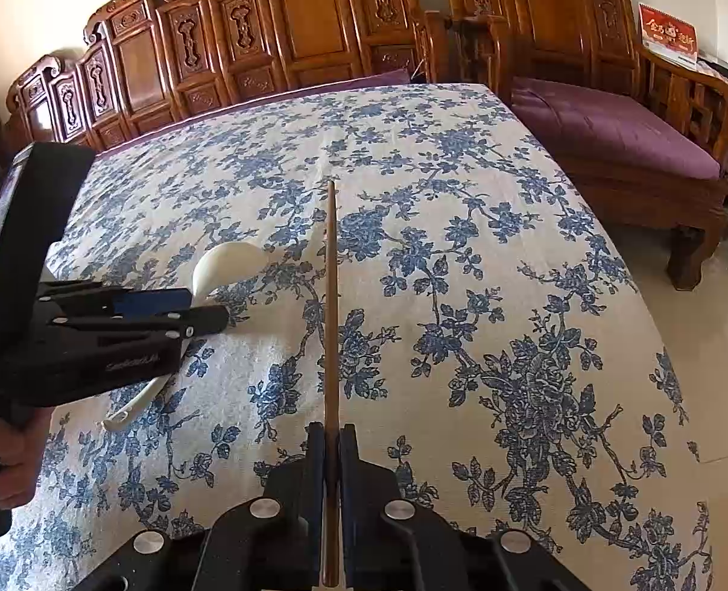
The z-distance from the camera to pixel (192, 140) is 0.548m.
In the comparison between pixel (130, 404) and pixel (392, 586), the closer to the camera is pixel (392, 586).
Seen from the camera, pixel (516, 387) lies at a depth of 0.172m.
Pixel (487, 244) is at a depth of 0.250m.
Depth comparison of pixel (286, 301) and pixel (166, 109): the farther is pixel (166, 109).
